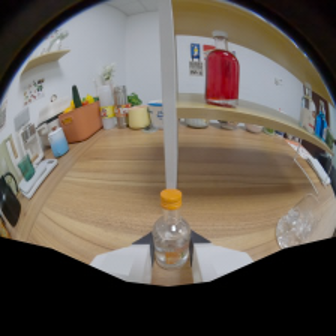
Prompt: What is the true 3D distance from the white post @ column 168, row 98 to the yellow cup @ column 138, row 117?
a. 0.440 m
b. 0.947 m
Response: a.

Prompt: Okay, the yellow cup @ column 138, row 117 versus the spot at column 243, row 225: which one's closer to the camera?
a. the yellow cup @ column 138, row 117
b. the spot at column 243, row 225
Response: b.

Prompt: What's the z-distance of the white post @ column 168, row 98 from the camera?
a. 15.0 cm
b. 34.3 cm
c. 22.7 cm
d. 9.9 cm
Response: d.

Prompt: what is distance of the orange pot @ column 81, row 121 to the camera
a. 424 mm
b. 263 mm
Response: a.

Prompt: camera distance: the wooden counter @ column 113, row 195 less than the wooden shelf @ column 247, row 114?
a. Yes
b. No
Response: b.

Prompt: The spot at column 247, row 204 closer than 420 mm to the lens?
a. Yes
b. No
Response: a.

